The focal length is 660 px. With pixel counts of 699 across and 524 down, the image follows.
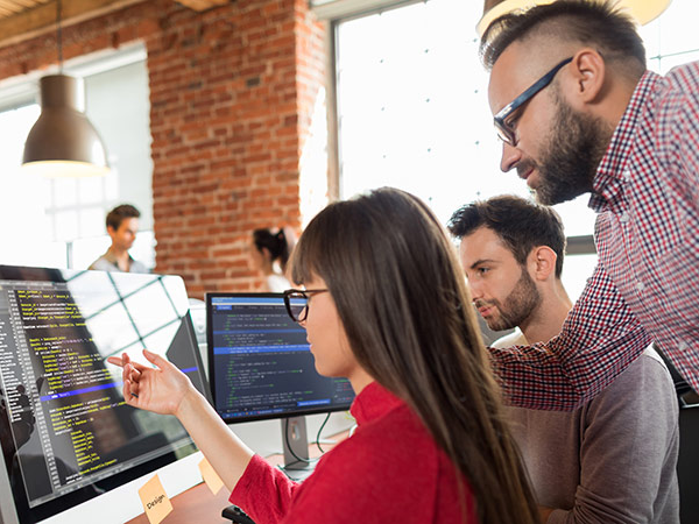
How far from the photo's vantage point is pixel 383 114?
14.5ft

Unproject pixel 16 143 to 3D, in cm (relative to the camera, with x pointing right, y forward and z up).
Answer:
(-325, 642, 115)

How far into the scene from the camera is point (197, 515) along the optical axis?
1287mm

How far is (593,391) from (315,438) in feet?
3.08

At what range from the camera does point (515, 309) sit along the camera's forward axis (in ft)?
5.76

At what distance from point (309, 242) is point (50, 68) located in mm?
5681

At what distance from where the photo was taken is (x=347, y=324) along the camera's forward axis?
843mm

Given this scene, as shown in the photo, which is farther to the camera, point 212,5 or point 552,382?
point 212,5

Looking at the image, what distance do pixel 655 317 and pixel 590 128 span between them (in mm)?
328

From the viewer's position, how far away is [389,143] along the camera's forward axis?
4397 mm

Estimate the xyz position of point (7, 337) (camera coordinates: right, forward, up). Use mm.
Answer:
(-495, 953, -109)

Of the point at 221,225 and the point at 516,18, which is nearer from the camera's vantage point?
the point at 516,18

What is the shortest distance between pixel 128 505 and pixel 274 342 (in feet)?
2.13

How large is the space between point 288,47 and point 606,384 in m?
3.51

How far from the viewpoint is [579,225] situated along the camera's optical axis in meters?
3.74

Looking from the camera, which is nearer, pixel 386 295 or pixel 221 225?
pixel 386 295

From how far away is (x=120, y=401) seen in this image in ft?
3.75

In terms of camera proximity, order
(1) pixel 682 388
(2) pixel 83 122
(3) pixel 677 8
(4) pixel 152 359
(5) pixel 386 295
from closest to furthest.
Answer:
(5) pixel 386 295, (4) pixel 152 359, (1) pixel 682 388, (3) pixel 677 8, (2) pixel 83 122

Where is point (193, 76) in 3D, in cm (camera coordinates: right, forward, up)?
(-112, 472, 134)

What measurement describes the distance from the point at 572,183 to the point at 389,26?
353 cm

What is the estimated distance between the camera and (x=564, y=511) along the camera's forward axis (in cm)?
135

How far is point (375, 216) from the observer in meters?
0.85

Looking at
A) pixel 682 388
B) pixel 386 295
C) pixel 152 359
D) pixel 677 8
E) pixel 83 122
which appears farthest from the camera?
pixel 83 122
